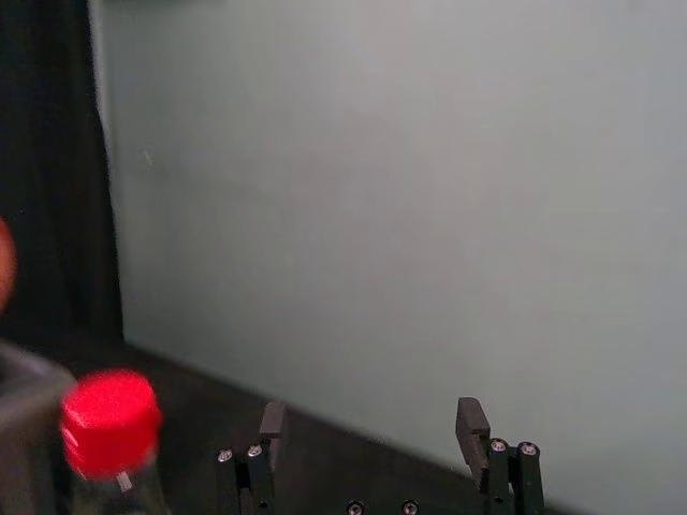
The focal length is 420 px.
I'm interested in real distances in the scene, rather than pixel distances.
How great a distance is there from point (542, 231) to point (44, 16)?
0.879 meters

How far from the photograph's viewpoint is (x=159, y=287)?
2.888 ft

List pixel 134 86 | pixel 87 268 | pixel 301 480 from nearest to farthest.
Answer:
pixel 301 480 → pixel 134 86 → pixel 87 268

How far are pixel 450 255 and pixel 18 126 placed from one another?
30.56 inches

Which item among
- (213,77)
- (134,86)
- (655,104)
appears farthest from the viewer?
(134,86)

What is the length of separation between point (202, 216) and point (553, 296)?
0.609 metres

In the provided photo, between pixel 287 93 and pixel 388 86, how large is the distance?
0.166 metres

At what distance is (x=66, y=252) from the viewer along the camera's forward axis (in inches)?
33.20

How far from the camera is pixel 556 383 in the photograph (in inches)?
24.24

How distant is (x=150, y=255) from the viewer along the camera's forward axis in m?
0.869

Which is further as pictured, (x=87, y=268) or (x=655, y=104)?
(x=87, y=268)

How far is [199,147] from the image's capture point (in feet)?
2.490

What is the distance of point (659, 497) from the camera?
1.948 feet

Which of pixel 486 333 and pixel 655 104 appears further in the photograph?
pixel 486 333

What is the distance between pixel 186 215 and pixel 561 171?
2.102 feet

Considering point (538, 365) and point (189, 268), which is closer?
point (538, 365)

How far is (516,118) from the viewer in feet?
1.827

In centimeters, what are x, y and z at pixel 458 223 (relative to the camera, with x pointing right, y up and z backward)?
(17.0, 5.1, -61.8)

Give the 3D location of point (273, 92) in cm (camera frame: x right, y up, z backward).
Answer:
(-11.2, 26.7, -67.9)

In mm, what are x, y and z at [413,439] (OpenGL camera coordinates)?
(124, -316, -734)

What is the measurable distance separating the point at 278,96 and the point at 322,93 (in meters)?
0.078

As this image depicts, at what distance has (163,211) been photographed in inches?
32.58

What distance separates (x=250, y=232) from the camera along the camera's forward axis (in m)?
0.760
